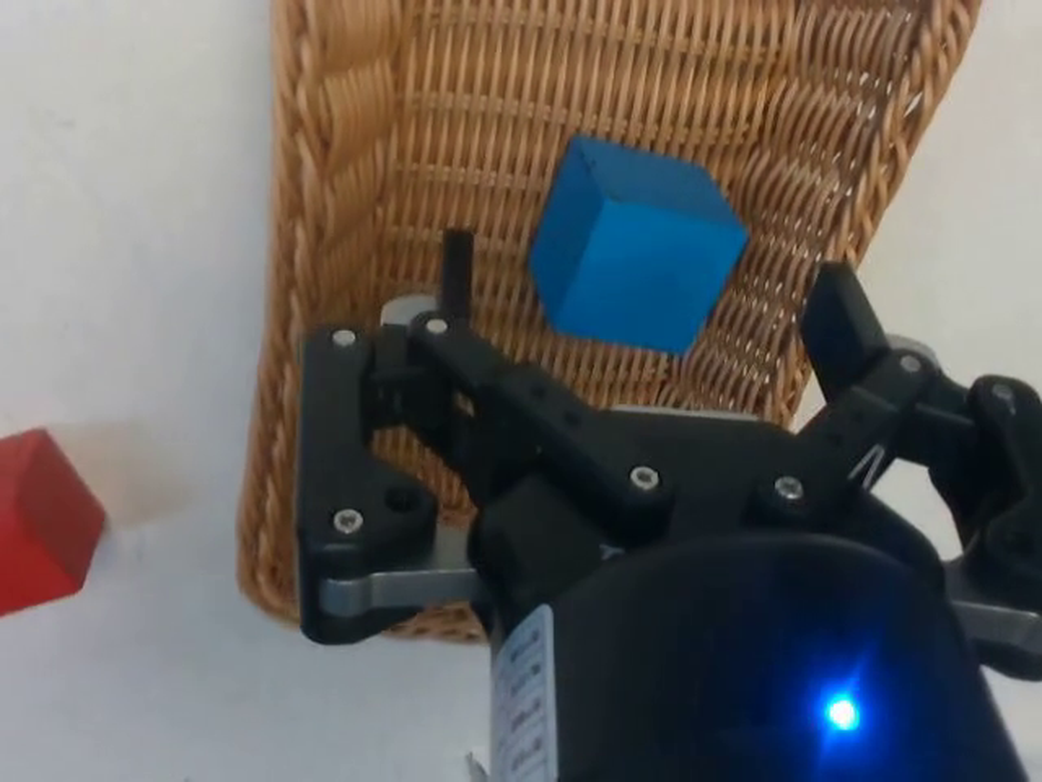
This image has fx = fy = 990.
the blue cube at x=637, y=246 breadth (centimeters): 7.0
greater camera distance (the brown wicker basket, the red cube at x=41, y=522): red cube
